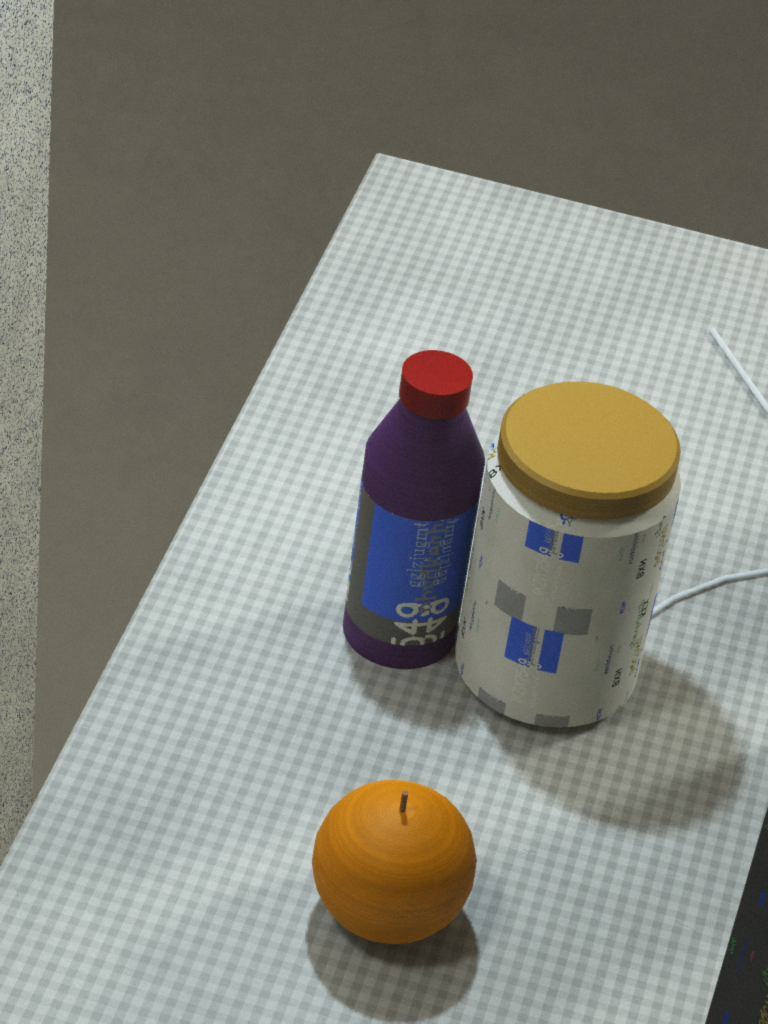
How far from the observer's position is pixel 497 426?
136.4 cm

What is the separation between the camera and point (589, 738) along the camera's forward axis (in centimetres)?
120.8

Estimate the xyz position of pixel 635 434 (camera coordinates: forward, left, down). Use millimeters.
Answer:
(1149, -105, -32)

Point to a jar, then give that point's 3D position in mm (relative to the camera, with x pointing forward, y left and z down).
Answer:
(568,553), at (1135, -76, 17)

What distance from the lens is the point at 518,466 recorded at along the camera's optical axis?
3.704 ft

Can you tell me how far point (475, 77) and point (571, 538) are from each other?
2.143 m

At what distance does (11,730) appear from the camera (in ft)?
6.147

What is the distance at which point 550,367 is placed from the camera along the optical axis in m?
1.404

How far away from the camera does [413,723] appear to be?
3.948ft

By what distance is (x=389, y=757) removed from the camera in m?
1.187

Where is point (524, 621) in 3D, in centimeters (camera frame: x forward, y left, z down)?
(116.6, -6.0, 4.7)

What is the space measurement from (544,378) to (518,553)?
26.5 cm

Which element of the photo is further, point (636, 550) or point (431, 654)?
point (431, 654)

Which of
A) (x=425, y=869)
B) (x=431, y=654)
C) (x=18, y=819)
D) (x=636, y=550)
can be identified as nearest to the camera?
(x=425, y=869)

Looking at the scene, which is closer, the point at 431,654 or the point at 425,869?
the point at 425,869

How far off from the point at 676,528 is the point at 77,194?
1.734 meters

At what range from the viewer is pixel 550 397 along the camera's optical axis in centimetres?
116.2

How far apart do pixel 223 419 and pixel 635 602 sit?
1.556m
